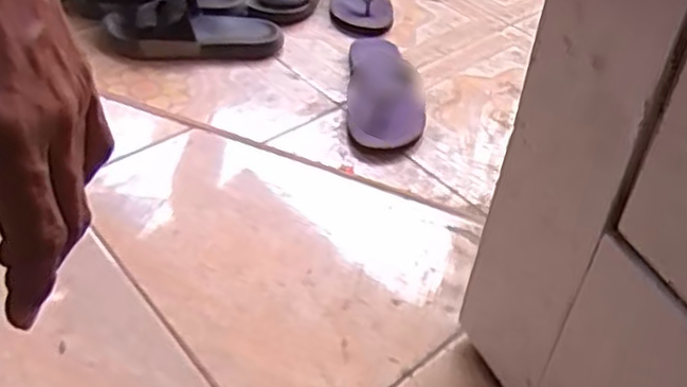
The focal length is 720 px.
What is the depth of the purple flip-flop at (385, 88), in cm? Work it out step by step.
Edge pixels: (380, 37), (380, 152)
Actual span: about 17.2 cm
Span in pixels = 152 - 37 = 115 px
Depth = focal length * actual span / span in pixels = 720 * 17.2 / 115 = 107.7 cm
